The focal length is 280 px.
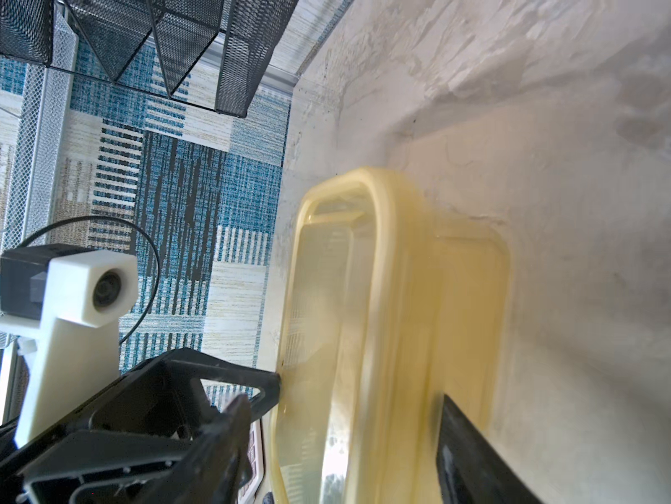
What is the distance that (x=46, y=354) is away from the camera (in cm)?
13.8

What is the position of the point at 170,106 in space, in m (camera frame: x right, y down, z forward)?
(-0.312, -0.255, 0.539)

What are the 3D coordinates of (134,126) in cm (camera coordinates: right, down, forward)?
(-36.4, -21.3, 51.9)

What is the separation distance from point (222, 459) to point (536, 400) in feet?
0.382

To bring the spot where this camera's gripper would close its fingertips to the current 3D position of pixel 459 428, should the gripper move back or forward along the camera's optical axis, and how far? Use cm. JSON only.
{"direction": "back", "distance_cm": 2.0}

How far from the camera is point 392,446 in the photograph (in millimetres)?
90

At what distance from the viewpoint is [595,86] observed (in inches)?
4.12

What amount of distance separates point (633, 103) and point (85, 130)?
2.227ft

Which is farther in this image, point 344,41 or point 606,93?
point 344,41

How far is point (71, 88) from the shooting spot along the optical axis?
0.458m

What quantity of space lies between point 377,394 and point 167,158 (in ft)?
1.974

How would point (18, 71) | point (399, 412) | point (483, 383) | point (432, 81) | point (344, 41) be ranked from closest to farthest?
point (399, 412) → point (483, 383) → point (432, 81) → point (344, 41) → point (18, 71)

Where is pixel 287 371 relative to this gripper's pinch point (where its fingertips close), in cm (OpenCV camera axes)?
(-3.3, 2.2, 8.9)

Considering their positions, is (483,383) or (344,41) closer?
(483,383)

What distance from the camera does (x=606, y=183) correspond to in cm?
9.9

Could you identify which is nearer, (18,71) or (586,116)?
(586,116)

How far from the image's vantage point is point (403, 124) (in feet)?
0.698

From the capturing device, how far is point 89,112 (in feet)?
1.614

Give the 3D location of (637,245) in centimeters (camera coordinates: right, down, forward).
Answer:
(9.9, -0.2, 9.0)

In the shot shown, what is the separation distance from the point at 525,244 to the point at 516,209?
16 millimetres

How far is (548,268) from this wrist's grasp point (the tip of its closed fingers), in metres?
0.096

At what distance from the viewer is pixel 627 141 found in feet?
0.310

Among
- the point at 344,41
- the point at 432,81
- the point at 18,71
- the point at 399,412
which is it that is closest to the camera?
the point at 399,412

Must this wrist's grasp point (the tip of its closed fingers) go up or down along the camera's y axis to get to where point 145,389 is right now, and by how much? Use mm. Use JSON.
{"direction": "down", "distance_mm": 27}

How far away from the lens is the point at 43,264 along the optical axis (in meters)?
0.138

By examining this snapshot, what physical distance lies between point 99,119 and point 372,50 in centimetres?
50.1

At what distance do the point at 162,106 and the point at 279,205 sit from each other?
0.275 m
